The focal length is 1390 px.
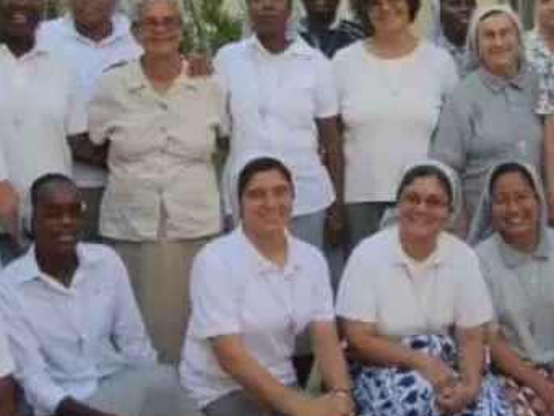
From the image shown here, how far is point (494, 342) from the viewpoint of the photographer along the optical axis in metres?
5.05

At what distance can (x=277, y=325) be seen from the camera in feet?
15.8

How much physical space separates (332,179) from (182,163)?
0.68 meters

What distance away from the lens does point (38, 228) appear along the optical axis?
4.76m

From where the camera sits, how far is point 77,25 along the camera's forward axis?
5.97m

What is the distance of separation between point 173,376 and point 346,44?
7.53ft

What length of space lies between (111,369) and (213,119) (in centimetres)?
105

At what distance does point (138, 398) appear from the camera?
4.68m

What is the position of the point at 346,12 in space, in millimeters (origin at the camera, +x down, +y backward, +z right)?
(-1019, -7223, 362)

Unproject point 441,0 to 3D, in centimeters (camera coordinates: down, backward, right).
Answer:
(-103, -685, 81)

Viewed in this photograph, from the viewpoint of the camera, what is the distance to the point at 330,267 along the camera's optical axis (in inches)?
229

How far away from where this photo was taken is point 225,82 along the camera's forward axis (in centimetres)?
554

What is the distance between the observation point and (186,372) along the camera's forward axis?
16.3 feet

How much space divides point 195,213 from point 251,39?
81 centimetres

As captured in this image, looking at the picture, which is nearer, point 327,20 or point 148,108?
point 148,108

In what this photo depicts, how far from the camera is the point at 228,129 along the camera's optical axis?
547 centimetres

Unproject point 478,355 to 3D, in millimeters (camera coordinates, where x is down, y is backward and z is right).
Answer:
(525, -4922, 716)

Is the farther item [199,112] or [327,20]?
[327,20]

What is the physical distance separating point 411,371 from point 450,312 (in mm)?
272

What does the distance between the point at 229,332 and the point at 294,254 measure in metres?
0.36
